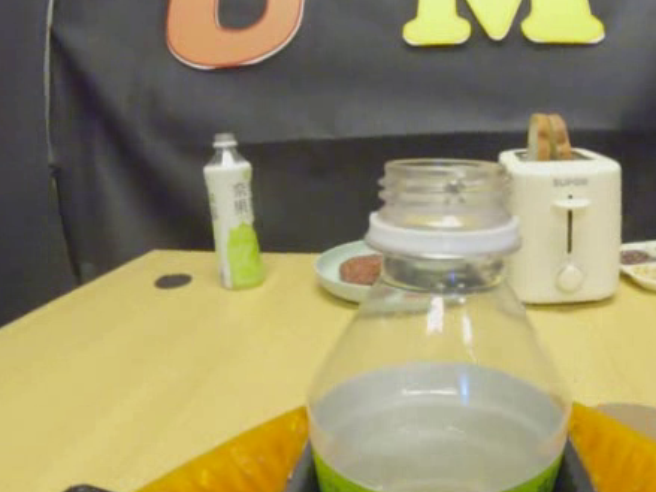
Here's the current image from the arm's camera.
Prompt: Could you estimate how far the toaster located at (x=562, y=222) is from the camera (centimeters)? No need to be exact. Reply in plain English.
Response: The z-distance from the camera to the toaster located at (x=562, y=222) is 42 centimeters.

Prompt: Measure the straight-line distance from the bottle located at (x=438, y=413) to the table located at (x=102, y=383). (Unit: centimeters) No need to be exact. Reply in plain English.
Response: Between the bottle located at (x=438, y=413) and the table located at (x=102, y=383), the distance is 36 centimeters.

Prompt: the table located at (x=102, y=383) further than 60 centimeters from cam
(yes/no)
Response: No

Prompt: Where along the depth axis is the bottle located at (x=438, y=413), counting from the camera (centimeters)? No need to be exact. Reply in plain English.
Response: Judging by eye, the bottle located at (x=438, y=413) is 9 centimeters from the camera.

